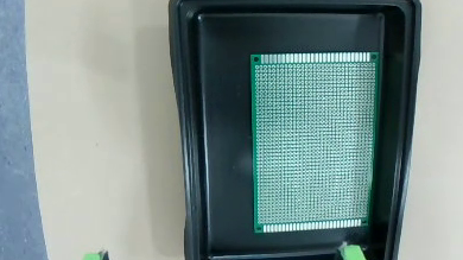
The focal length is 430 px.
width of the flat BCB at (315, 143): 7.9 centimeters.
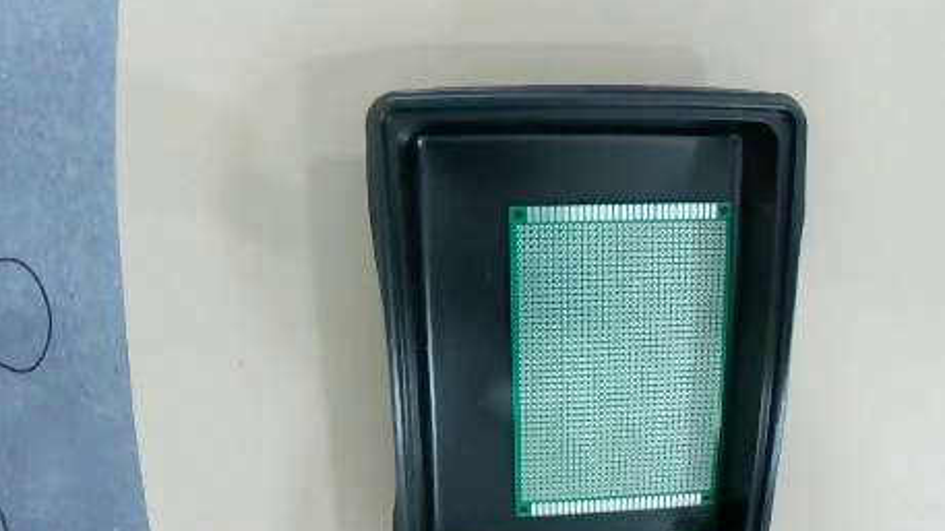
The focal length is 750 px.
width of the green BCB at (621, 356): 7.9 centimeters.
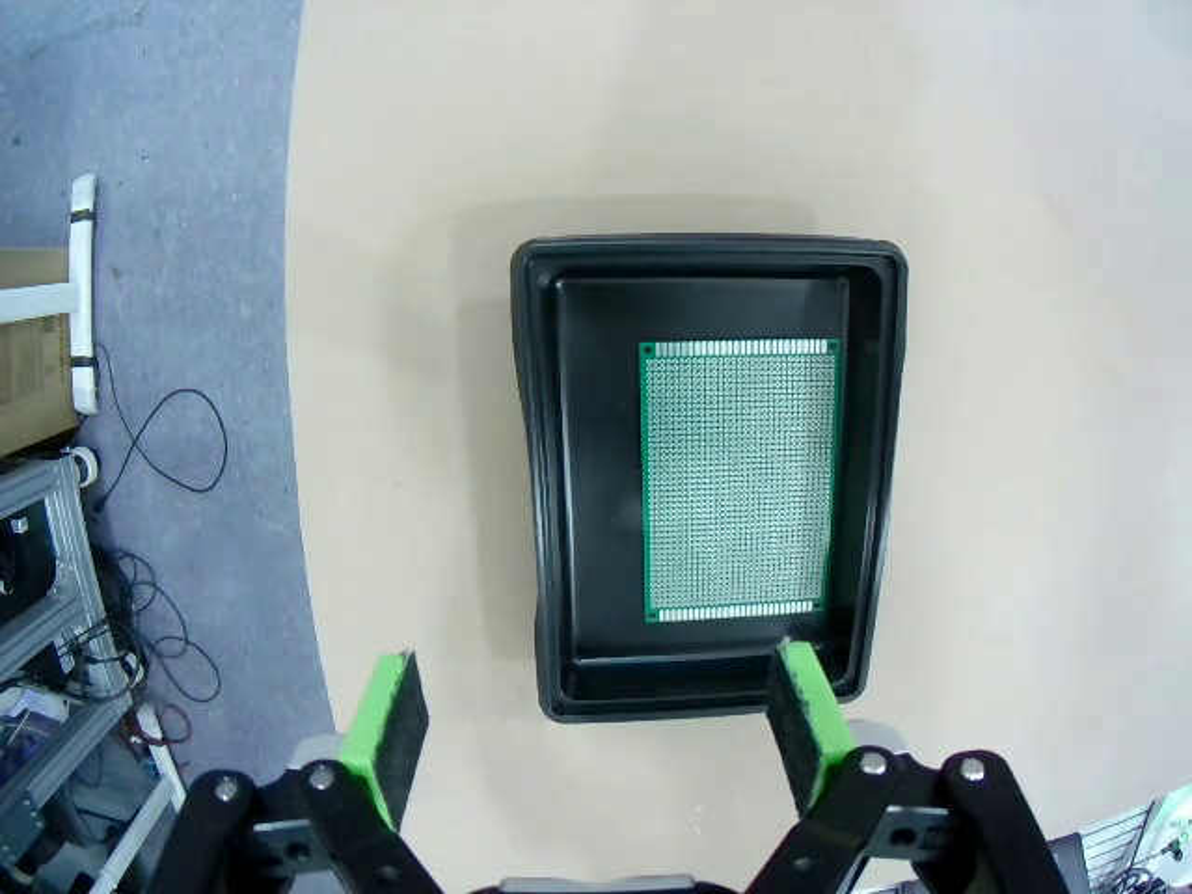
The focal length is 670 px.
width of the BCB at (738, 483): 7.9 centimeters.
